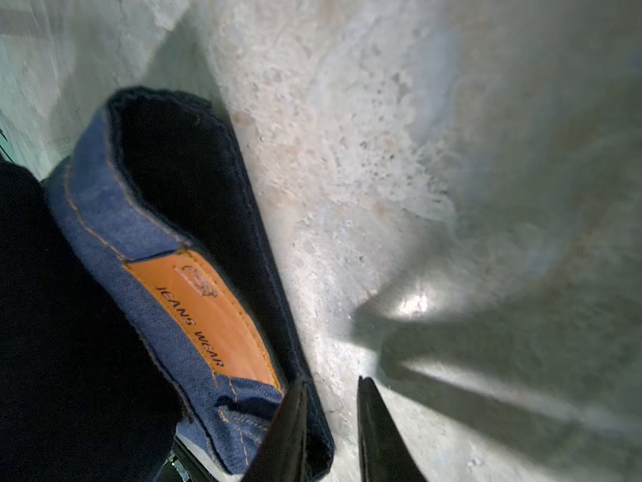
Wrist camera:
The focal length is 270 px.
the surface at column 513, row 111 depth estimate: 5 cm.
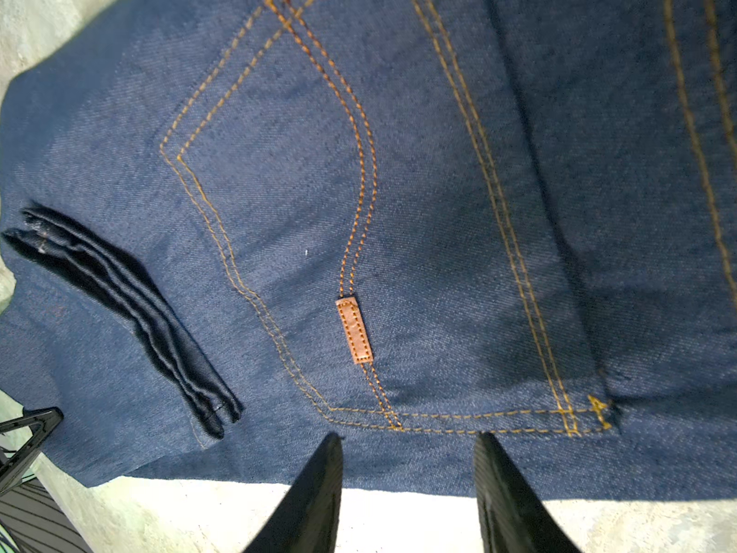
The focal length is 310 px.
the surface at column 722, row 166 depth estimate: 7 cm.
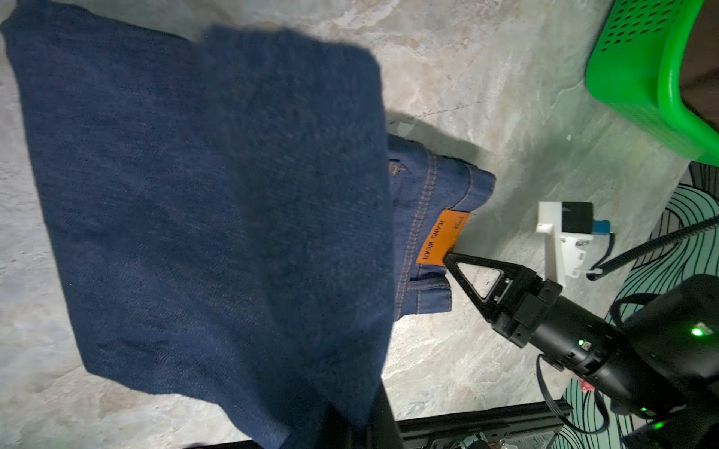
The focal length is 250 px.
the surface at column 137, row 331 depth estimate: 19 cm.
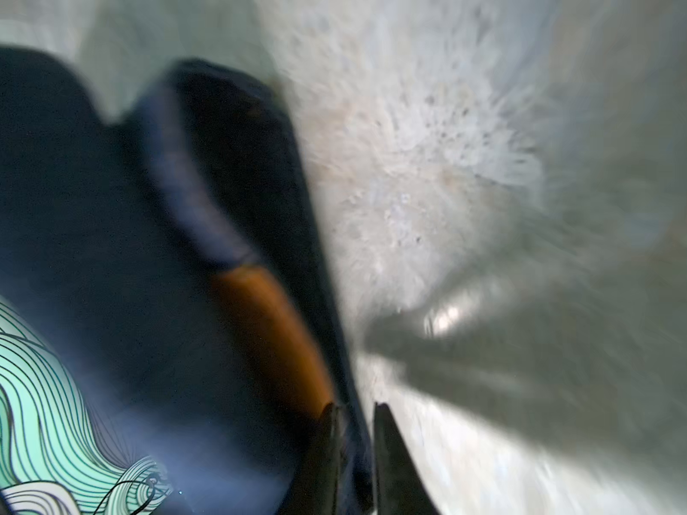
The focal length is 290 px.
the surface at column 254, row 19 depth estimate: 9 cm.
